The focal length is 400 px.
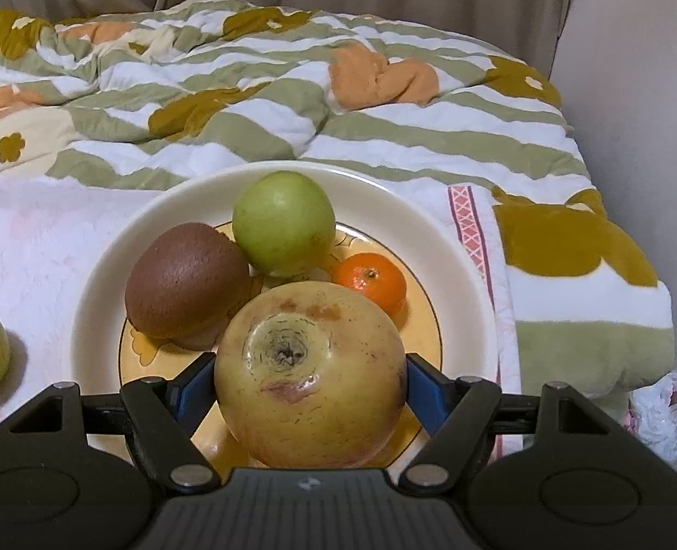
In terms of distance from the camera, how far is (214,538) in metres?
0.043

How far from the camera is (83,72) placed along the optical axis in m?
0.695

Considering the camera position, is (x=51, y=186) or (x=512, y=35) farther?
(x=512, y=35)

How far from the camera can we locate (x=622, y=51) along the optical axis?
61.9 cm

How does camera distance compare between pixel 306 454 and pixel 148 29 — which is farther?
pixel 148 29

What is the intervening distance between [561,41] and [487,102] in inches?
21.26

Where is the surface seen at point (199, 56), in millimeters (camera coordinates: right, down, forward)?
(-306, -493, 768)

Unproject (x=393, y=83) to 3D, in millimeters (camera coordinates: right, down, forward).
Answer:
(107, -354, 685)

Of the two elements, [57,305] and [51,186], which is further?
[51,186]

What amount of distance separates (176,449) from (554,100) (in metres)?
0.995

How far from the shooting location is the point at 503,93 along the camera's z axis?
728mm

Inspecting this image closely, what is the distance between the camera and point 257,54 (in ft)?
2.506

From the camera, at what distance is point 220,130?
522mm

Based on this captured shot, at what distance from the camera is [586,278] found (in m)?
0.351

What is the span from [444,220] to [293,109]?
0.423 meters

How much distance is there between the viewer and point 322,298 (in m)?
0.120

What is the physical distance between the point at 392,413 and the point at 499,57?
100.2 cm

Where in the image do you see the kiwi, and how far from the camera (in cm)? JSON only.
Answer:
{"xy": [187, 286], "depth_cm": 16.9}

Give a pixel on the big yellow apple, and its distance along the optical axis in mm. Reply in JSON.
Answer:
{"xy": [311, 364], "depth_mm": 107}
